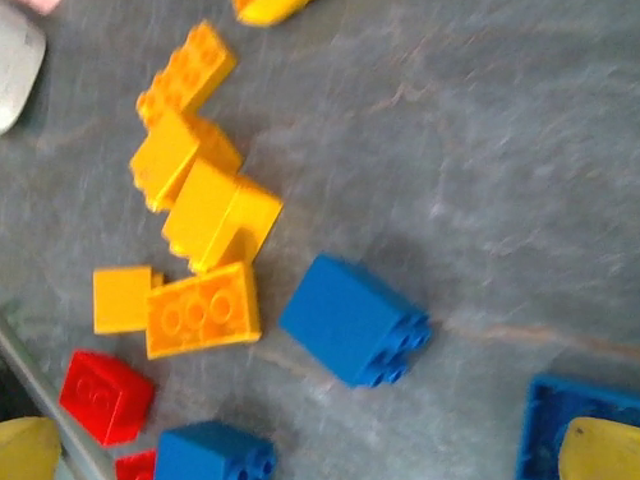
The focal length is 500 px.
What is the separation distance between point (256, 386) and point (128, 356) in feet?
0.30

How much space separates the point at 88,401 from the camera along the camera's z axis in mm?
256

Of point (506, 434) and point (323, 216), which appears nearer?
point (506, 434)

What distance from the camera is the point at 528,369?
16.8cm

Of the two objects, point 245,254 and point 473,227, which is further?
point 245,254

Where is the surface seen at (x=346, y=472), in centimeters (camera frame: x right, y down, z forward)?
(1.1, 9.3, 19.7)

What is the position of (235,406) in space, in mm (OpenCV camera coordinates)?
(-40, 78, 231)

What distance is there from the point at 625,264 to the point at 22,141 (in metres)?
0.40

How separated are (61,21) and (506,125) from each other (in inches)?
13.50

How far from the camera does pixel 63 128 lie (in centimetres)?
34.8

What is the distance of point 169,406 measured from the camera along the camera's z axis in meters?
0.25

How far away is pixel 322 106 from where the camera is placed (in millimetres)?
230

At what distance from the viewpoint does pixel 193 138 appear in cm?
22.7

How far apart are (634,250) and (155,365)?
224 millimetres

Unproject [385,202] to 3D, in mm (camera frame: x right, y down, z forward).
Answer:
(27, -15, 206)

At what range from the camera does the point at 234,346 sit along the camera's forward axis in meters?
0.24

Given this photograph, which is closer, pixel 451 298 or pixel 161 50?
pixel 451 298

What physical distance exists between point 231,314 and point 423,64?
0.431 ft

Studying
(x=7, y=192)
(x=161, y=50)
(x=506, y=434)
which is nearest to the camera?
(x=506, y=434)

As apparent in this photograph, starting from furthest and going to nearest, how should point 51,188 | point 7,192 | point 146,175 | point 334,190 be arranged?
point 7,192, point 51,188, point 146,175, point 334,190

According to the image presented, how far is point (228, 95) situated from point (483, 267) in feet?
0.53

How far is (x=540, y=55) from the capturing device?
0.596 ft

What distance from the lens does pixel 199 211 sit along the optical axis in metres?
0.22
